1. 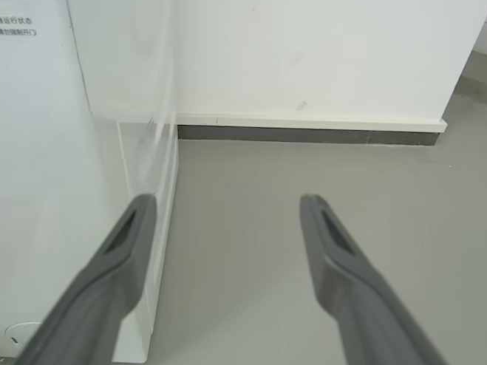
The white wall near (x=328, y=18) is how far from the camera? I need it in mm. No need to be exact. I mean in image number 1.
~802 mm

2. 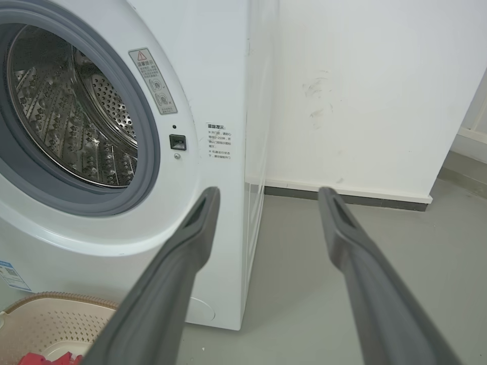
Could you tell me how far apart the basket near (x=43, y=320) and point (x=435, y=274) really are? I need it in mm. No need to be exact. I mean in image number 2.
~1051 mm

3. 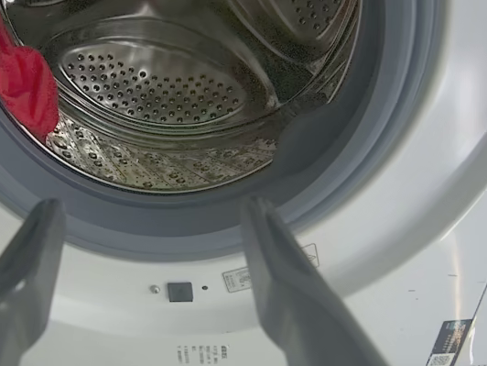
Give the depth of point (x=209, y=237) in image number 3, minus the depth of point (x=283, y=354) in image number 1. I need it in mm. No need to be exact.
-184 mm

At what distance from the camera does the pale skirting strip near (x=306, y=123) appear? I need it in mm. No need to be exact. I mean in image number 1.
~942 mm

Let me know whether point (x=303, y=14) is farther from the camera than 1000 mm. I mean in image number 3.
No

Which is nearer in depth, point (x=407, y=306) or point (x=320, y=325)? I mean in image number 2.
Point (x=407, y=306)

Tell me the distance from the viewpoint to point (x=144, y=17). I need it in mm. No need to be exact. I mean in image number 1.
~416 mm

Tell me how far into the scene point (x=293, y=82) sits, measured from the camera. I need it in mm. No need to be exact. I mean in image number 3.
~740 mm

